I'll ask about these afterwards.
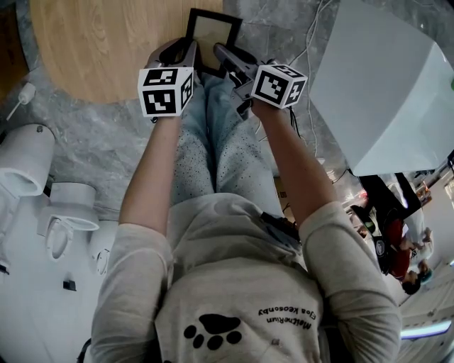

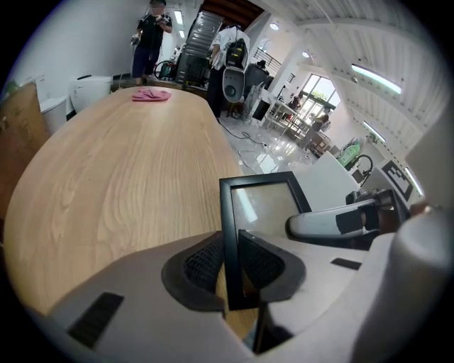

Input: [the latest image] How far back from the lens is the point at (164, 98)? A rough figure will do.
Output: The point at (164, 98) appears at a camera distance of 32cm.
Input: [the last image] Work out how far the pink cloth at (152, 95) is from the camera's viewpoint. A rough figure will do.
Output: The estimated depth of the pink cloth at (152, 95) from the camera is 29cm.
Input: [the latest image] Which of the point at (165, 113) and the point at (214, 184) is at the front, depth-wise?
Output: Out of the point at (165, 113) and the point at (214, 184), closest to the camera is the point at (214, 184).
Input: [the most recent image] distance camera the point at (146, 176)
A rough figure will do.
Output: The estimated depth of the point at (146, 176) from the camera is 12cm.
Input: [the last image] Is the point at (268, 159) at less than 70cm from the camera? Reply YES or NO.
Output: NO.
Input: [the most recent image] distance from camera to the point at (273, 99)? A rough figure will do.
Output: Along the camera's viewing axis, the point at (273, 99) is 181cm out.
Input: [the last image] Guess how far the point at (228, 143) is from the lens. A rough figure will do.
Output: The point at (228, 143) has a depth from the camera of 26cm.
